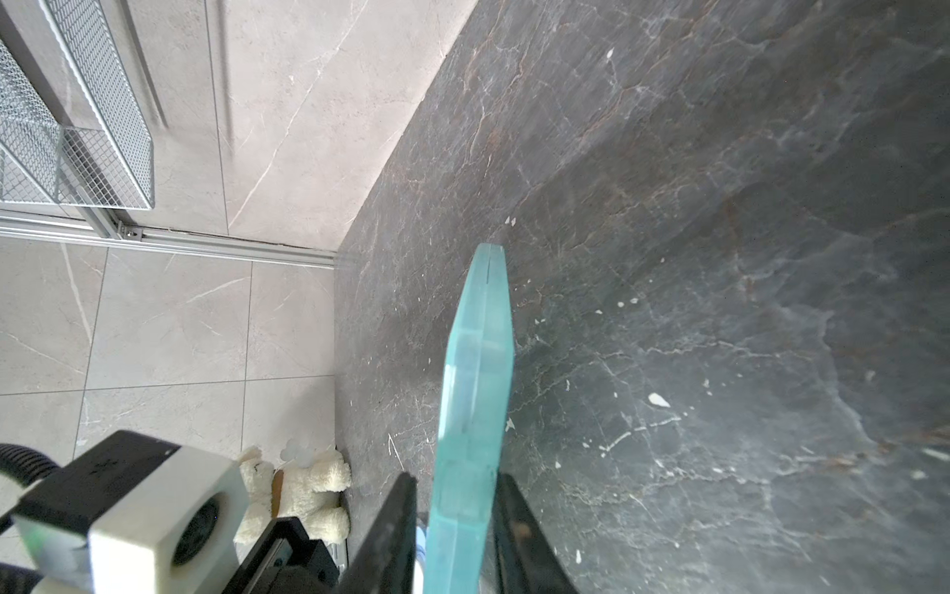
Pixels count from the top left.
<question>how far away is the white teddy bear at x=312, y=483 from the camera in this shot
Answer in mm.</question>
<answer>~573 millimeters</answer>
